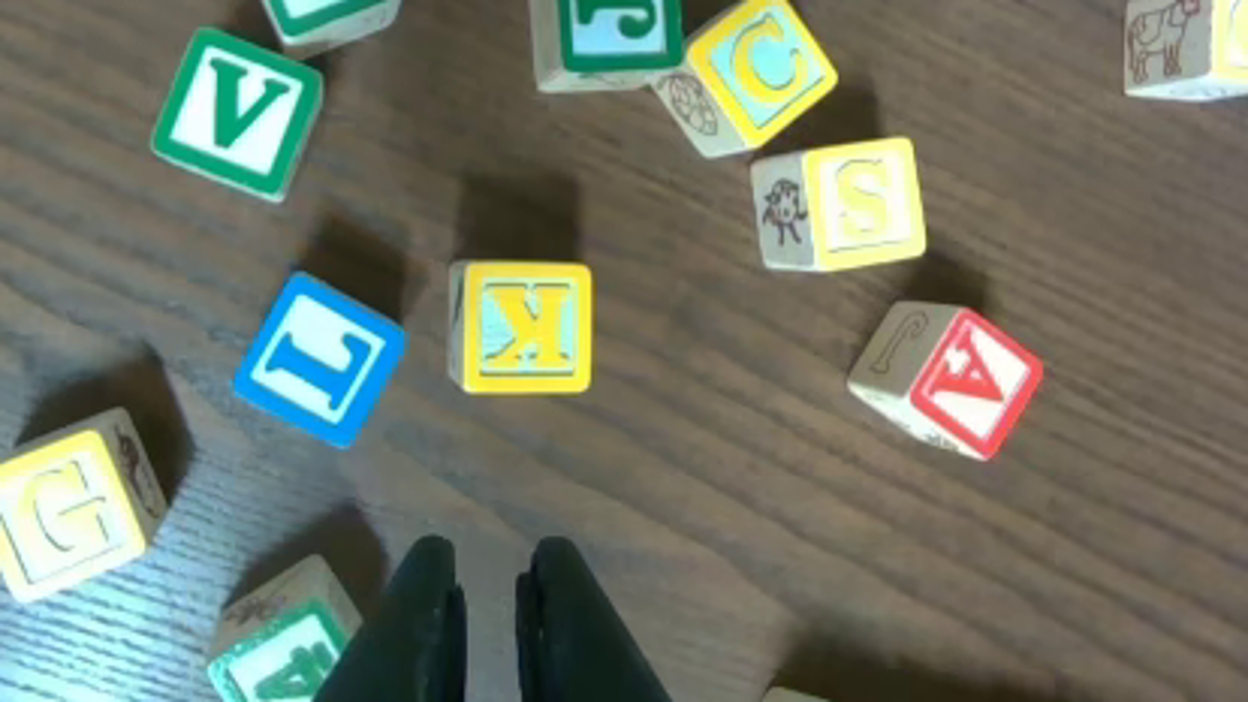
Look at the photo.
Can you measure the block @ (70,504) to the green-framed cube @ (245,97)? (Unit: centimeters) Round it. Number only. 10
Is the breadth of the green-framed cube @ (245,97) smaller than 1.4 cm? No.
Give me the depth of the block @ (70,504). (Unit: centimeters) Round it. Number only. 21
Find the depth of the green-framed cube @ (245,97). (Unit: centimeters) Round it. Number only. 22
